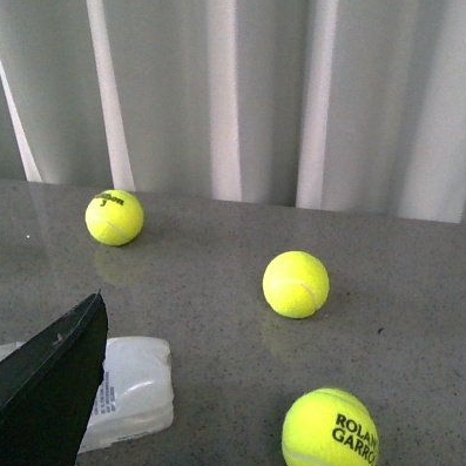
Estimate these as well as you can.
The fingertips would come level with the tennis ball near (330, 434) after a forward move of 0.11 meters.
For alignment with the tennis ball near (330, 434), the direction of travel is right.
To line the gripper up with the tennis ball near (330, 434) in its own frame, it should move 0.04 meters right and 0.21 meters down.
